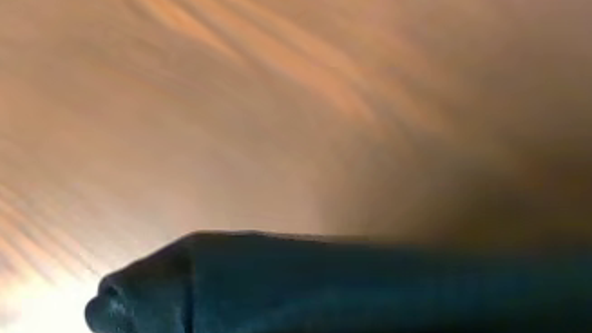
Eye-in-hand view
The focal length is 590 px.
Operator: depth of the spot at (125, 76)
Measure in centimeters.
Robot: 36.3 centimeters
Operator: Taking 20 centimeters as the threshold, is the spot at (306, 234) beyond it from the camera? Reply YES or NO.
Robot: YES
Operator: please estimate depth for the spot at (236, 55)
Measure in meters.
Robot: 0.361 meters
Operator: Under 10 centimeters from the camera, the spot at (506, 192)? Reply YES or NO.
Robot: NO
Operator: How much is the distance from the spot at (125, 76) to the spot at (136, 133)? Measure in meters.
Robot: 0.039 meters
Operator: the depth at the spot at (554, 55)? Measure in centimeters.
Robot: 34.8 centimeters
